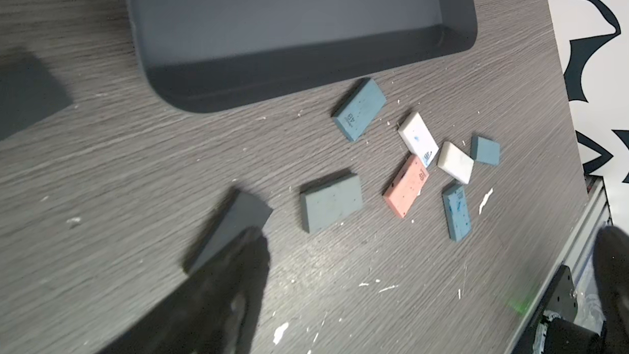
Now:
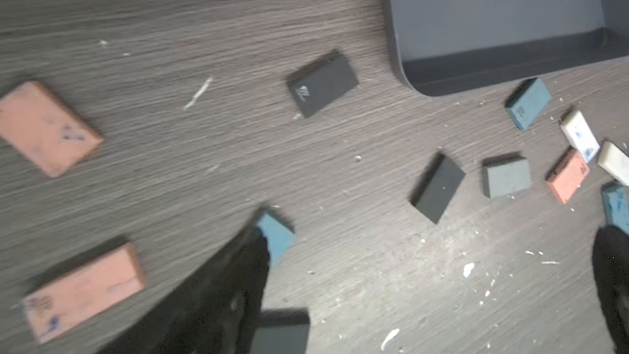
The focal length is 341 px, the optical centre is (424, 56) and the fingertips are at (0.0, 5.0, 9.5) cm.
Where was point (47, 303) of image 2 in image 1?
out of view
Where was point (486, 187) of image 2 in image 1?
[305, 220]
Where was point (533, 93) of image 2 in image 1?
[365, 97]
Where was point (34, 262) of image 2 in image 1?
out of view
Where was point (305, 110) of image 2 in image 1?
out of view
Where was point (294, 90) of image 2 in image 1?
out of view
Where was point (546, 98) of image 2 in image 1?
[380, 102]
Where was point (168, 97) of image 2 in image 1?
out of view
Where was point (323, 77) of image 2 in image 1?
out of view
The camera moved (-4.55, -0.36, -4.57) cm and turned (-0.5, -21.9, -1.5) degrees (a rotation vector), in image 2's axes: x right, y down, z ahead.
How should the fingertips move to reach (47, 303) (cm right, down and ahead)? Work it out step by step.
In image 1: out of view, so can't triangulate
Estimated depth ≈ 17.6 cm
Right of the camera ≈ -19.5 cm
Down from the camera ≈ 12.0 cm
Offset = (right, down, depth) − fingertips = (-19.5, 12.0, 17.6) − (0.0, 5.0, 9.5) = (-19.5, 7.0, 8.1) cm
Is that point where the fingertips would close? no
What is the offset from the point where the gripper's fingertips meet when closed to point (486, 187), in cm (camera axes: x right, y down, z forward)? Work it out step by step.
In image 1: (305, 220)
Lens distortion: small
Without the rotation = (305, 220) rotated by (0.5, 21.9, 1.5) degrees = (436, 206)
Disparity in x = 436 − 486 = -50 px
Pixels from centre = 436 − 424 = 12 px
Depth = (focal length × move right − pixels from centre × move ahead) / disparity = (341 × (-4.55) − 12 × (-4.57)) / (-50) = (-1551.55 − (-54.84)) / (-50) = -1496.71 / (-50) = 29.9 cm
Right of the camera ≈ 5.5 cm
Down from the camera ≈ 10.9 cm
Offset = (right, down, depth) − fingertips = (5.5, 10.9, 29.9) − (0.0, 5.0, 9.5) = (5.5, 5.9, 20.4) cm
Is that point where the fingertips would close? no
